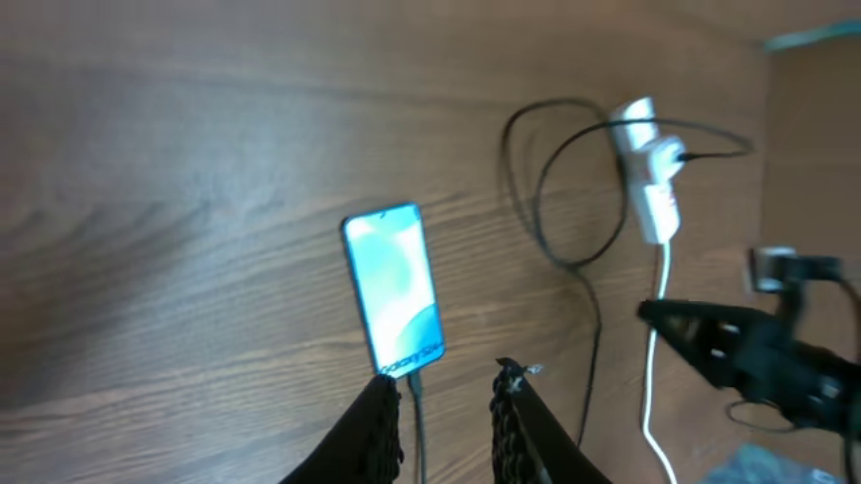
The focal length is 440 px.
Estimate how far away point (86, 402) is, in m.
0.285
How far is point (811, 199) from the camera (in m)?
0.803
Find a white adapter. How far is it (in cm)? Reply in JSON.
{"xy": [653, 149], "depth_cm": 54.8}
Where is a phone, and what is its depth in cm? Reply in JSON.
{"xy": [384, 233], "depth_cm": 38.8}
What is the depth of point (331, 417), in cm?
38.4
